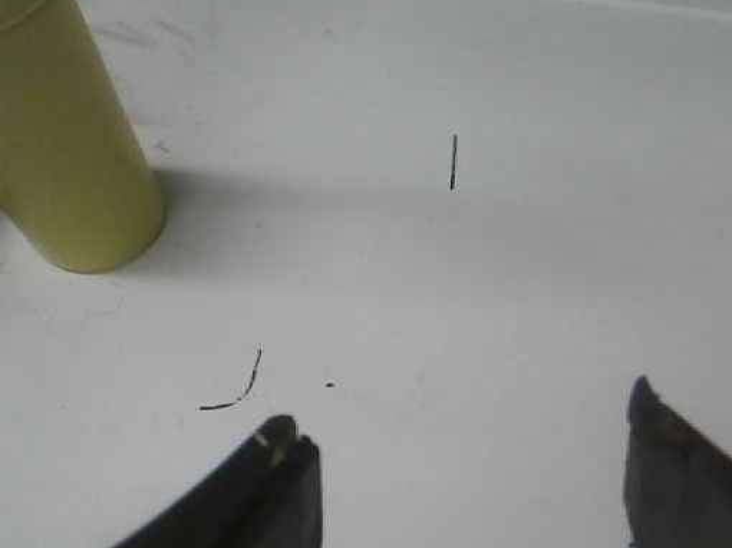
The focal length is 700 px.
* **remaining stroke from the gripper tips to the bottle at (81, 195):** 19 centimetres
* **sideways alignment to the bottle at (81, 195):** 16 centimetres left
